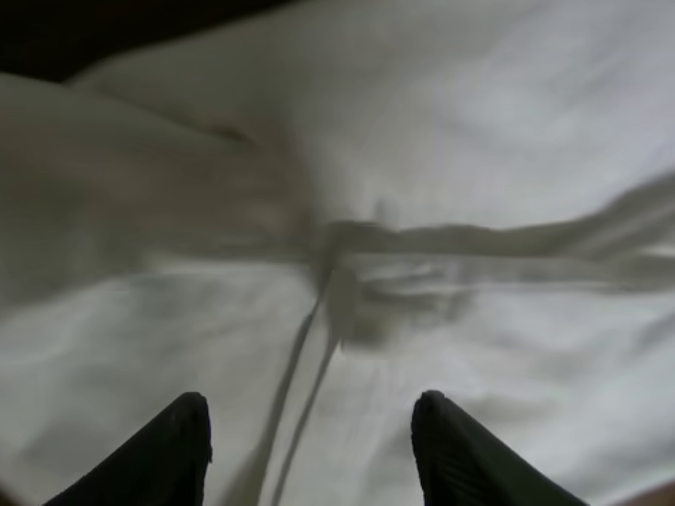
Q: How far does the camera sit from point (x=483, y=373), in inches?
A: Maybe 6.1 in.
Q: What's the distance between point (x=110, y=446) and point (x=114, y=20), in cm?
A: ~12.4 cm
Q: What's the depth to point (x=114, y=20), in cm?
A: About 10.5 cm.
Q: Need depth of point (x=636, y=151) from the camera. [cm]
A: It's 13.7 cm away.
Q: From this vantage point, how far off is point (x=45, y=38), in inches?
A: Somewhere near 4.1 in.
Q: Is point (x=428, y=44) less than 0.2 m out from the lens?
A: yep
